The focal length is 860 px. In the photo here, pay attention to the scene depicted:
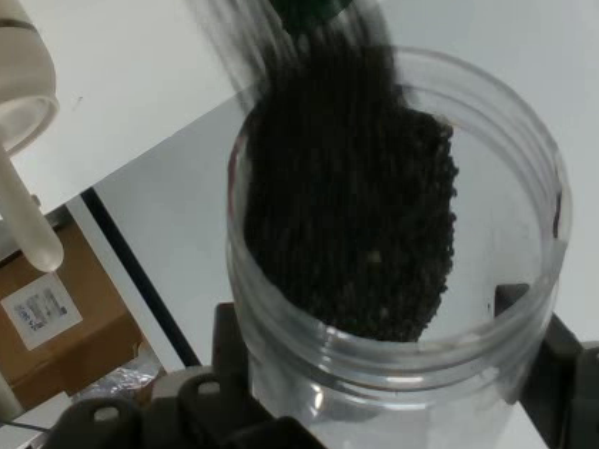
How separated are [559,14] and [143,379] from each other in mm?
867

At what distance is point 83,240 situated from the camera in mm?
1376

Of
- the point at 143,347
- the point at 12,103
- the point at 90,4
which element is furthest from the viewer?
the point at 143,347

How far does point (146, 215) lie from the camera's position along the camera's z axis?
1224 millimetres

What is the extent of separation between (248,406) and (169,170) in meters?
1.093

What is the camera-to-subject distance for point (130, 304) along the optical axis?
114.6cm

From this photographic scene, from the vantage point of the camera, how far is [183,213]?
1.211 m

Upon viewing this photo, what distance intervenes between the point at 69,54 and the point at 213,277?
2.344ft

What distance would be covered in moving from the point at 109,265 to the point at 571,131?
0.634 metres

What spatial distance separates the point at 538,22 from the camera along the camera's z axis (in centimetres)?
108.9

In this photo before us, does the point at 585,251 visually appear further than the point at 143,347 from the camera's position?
No

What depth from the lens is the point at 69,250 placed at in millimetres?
1377

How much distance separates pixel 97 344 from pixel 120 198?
0.275m

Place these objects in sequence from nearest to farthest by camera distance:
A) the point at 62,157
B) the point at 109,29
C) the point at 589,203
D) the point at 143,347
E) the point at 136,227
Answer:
the point at 109,29, the point at 62,157, the point at 589,203, the point at 136,227, the point at 143,347

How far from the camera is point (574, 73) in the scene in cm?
108.7

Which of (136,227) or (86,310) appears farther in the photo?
(86,310)

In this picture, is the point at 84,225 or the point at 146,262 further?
the point at 146,262

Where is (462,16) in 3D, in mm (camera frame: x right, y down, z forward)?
(203, -261, 1101)

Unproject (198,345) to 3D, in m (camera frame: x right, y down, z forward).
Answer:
(-0.143, 0.173, 1.220)

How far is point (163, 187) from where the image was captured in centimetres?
121.3

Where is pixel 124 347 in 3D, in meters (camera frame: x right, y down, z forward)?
(-0.278, 0.196, 1.359)

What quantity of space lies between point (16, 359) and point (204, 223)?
426mm

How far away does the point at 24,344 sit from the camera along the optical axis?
137.3 cm
